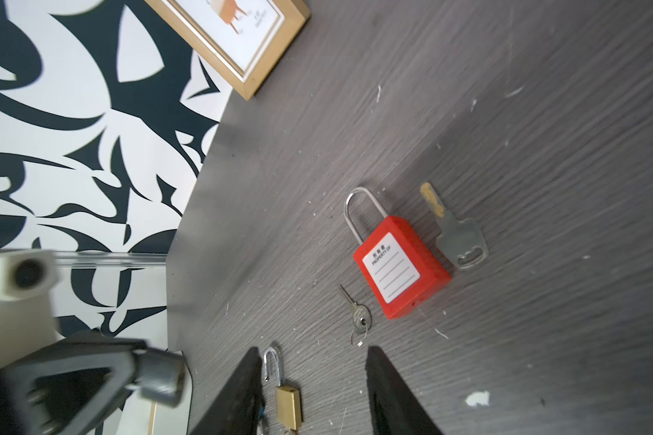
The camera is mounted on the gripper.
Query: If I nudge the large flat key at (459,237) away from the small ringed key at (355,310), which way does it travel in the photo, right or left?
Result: right
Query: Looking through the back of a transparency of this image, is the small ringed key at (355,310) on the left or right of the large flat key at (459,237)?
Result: right
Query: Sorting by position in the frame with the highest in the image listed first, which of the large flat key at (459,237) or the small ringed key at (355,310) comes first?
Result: the large flat key
